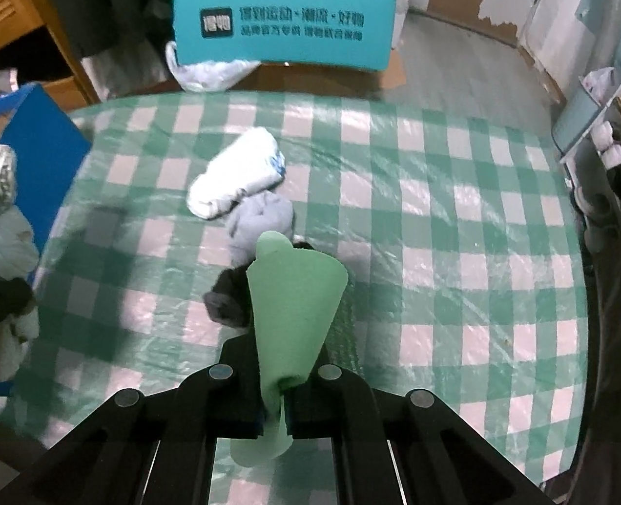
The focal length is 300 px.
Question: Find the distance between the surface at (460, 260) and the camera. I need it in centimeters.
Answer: Its depth is about 25.8 centimeters.

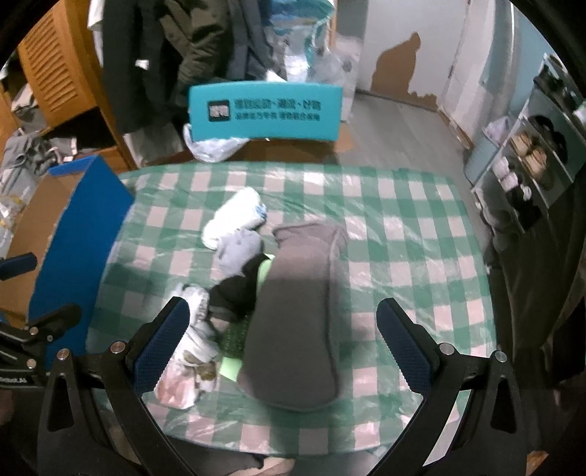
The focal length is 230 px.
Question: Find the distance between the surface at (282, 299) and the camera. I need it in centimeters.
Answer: Its depth is about 21.2 centimeters.

